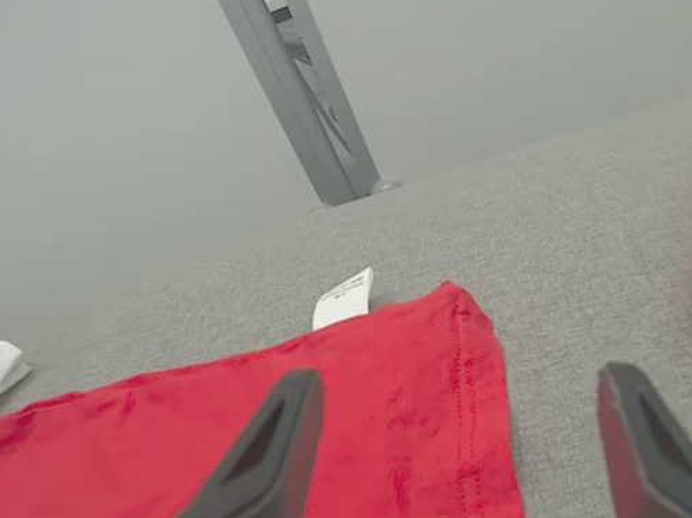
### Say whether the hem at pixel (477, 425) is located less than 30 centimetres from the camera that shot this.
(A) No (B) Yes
(B)

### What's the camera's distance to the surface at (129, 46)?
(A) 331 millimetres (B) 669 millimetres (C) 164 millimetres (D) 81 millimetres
(B)

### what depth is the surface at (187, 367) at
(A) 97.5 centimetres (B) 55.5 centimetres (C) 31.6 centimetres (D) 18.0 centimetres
(C)

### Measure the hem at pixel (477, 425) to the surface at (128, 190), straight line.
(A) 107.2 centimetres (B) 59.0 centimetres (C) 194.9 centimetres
(B)

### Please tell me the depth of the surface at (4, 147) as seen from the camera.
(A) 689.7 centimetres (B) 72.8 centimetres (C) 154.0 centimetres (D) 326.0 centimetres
(B)

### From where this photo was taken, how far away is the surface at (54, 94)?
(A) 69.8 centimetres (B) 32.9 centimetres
(A)

